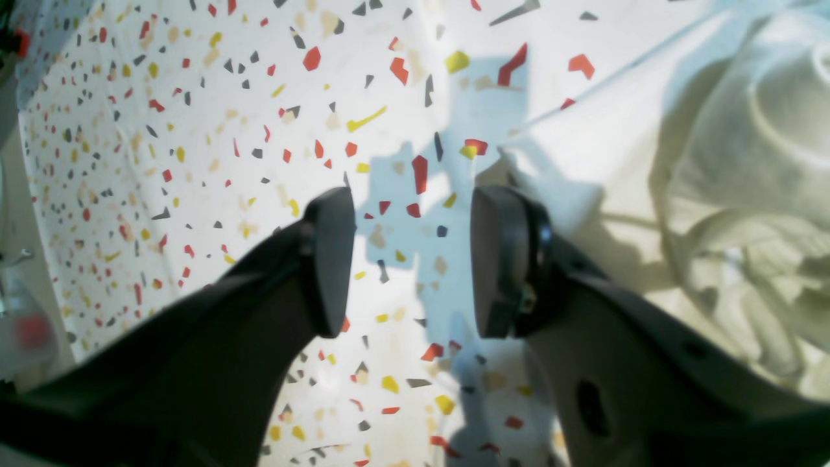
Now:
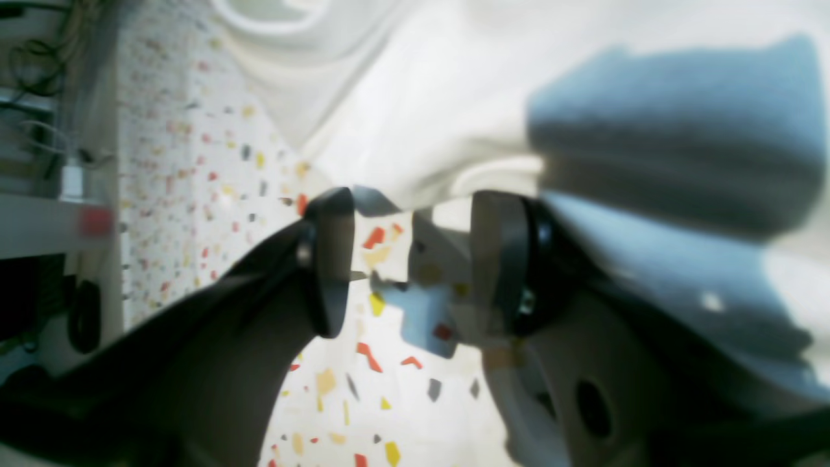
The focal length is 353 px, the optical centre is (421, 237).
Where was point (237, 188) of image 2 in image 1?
hidden
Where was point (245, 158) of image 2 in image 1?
hidden
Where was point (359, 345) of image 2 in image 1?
[431, 438]
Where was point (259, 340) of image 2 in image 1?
on the gripper
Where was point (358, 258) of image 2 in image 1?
[418, 368]
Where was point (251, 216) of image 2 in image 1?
hidden
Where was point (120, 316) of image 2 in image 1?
hidden
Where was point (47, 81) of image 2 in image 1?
out of view
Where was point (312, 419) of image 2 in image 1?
out of view
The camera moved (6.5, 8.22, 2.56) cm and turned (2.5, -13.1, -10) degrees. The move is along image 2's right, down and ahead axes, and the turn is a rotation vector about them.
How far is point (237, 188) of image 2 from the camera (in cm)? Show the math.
Match in image 1: hidden, so can't triangulate
Depth by eye ≈ 26.7 cm
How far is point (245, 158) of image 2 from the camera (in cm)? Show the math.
Match in image 1: hidden, so can't triangulate
Depth by eye ≈ 26.0 cm
